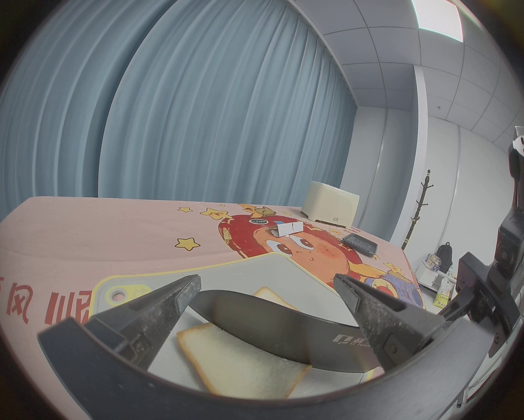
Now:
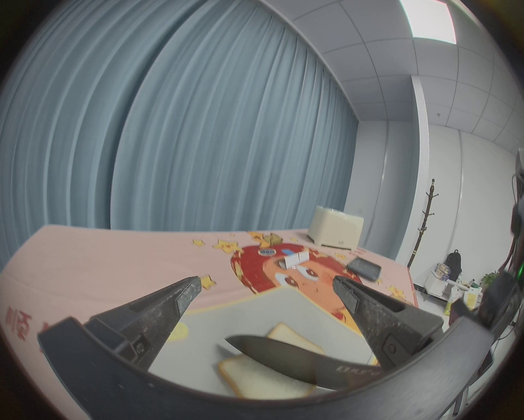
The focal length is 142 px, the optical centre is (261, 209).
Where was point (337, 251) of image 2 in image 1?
[332, 228]
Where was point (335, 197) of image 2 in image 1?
[330, 180]
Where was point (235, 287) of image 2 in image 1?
[222, 250]
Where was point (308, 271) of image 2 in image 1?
[302, 240]
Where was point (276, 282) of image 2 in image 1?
[268, 248]
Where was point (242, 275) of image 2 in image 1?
[230, 240]
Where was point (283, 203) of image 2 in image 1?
[277, 182]
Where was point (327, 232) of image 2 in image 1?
[322, 206]
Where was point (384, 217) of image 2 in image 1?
[377, 204]
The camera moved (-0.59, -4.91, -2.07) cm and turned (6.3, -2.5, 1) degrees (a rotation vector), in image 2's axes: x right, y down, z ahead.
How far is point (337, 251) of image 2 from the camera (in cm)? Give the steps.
In image 1: (332, 228)
Lens distortion: too large to triangulate
Depth by eye ≈ 53.4 cm
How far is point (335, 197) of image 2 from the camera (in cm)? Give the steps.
In image 1: (330, 180)
Lens distortion: small
Corrected for the turn = (330, 180) rotated by (-6.3, 2.5, -1) degrees = (336, 194)
Parallax in y = 194 - 197 = -3 px, too small to triangulate
Depth by eye ≈ 218.0 cm
